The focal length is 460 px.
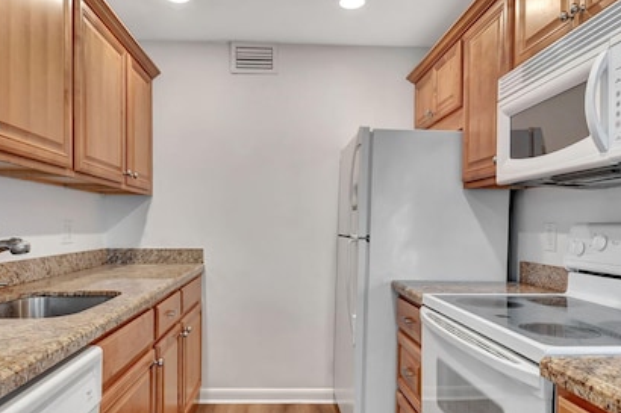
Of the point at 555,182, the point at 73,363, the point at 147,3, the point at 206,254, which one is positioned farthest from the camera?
the point at 206,254

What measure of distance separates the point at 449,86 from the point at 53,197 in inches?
84.7

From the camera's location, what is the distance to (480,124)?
208 centimetres

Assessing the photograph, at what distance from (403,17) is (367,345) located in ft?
6.04

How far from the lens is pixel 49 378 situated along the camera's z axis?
951 millimetres

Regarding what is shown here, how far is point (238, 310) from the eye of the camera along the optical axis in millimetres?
2988

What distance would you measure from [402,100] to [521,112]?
1463mm

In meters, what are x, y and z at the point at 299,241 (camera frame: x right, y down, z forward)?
(-0.08, 0.24, 3.02)

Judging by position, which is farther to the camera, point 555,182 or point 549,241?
point 549,241

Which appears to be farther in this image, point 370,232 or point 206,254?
point 206,254

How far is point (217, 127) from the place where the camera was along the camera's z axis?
9.93 ft

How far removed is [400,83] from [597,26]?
1.84 meters

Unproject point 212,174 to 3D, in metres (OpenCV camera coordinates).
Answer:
(-0.65, -0.21, 3.01)

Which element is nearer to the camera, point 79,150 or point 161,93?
point 79,150

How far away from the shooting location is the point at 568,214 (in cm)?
195

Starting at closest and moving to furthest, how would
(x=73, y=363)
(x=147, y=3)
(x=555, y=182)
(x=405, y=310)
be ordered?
(x=73, y=363) → (x=555, y=182) → (x=405, y=310) → (x=147, y=3)

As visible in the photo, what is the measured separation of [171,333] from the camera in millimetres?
2101

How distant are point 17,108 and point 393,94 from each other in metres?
2.27

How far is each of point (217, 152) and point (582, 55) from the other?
2.18 metres

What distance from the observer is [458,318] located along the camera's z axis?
58.4 inches

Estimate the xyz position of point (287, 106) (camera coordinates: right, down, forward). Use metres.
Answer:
(-0.16, -0.66, 3.05)

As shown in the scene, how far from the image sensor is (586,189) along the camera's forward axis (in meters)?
1.84

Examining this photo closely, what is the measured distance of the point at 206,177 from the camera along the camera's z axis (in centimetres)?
301
